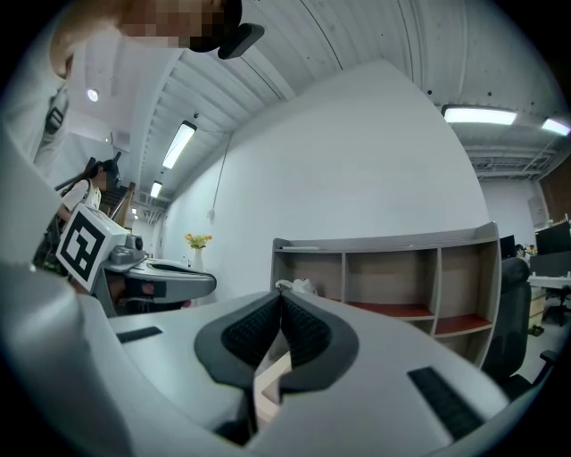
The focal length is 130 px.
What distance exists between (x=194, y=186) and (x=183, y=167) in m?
0.89

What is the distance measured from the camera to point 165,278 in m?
0.11

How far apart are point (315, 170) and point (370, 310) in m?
0.73

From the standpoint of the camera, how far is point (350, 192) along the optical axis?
610mm

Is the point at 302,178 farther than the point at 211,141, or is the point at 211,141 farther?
the point at 211,141

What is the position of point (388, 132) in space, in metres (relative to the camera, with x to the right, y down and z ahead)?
(0.553, -0.494, 0.528)

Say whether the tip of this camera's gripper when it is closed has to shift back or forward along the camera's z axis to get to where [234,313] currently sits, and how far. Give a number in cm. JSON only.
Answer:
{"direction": "back", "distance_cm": 4.0}

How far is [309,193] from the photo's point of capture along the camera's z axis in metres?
0.75

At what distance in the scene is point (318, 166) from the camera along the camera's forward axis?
749 mm

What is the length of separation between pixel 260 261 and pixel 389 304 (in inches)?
28.42

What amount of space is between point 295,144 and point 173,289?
104.2cm

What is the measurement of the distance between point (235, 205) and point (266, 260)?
2.014 feet

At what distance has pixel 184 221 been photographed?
2.07 m

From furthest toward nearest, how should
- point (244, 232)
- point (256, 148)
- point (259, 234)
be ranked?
point (256, 148), point (244, 232), point (259, 234)

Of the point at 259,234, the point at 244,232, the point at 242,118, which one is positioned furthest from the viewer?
the point at 242,118

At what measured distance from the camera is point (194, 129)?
1235 mm

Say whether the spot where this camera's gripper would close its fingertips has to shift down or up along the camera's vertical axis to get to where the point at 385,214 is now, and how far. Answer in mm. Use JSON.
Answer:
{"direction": "up", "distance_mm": 98}

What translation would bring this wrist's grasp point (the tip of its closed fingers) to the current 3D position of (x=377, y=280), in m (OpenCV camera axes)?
(0.385, 0.172, 0.356)

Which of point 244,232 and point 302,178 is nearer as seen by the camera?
point 302,178

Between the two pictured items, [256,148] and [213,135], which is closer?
[256,148]

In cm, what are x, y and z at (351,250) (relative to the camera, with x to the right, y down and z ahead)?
(23.0, 8.7, 43.6)

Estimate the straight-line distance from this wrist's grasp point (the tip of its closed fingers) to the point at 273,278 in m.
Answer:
0.53

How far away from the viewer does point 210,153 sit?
207.0 centimetres

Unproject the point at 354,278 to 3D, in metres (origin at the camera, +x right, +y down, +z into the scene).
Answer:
(0.300, 0.226, 0.519)

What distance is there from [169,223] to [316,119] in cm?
399.7

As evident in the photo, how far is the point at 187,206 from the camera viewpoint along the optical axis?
2136 mm

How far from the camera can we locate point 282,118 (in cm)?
108.1
